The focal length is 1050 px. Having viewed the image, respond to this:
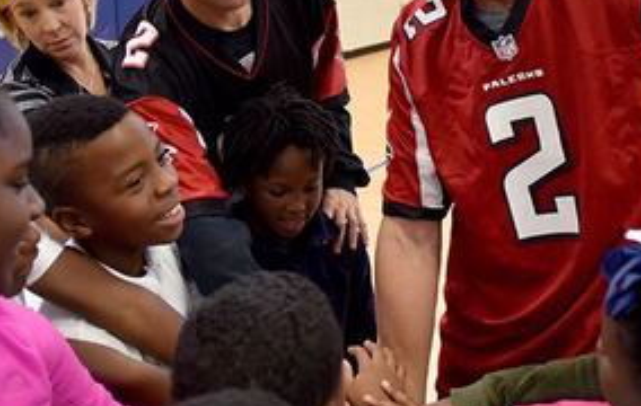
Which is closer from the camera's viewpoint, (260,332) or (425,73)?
(260,332)

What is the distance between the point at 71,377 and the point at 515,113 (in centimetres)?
96

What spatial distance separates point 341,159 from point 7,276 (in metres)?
1.39

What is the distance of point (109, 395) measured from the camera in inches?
56.9

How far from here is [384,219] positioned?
210 centimetres

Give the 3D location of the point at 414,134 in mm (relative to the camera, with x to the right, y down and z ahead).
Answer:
(184, -135, 2056)

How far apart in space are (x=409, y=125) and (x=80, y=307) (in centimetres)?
74

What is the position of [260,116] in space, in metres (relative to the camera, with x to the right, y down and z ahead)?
(-0.12, -0.18, 2.19)

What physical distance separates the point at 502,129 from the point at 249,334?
0.88 meters

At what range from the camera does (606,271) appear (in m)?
1.27

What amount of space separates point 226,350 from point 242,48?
3.98 ft

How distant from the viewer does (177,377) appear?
122cm

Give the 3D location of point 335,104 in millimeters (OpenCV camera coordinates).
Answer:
(36, -232, 2492)

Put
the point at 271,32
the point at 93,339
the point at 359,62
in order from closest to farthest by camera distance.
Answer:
the point at 93,339, the point at 271,32, the point at 359,62

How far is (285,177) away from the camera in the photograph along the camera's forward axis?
2225mm

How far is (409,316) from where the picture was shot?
2000mm

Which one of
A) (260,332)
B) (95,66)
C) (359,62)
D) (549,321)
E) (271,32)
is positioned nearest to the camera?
(260,332)

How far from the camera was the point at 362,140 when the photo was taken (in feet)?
23.2

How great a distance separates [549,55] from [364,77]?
24.9 feet

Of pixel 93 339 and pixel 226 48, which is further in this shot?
pixel 226 48

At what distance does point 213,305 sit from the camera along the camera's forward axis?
1.27m

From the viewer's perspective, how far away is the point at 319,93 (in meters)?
2.49

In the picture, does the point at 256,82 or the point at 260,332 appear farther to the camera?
the point at 256,82
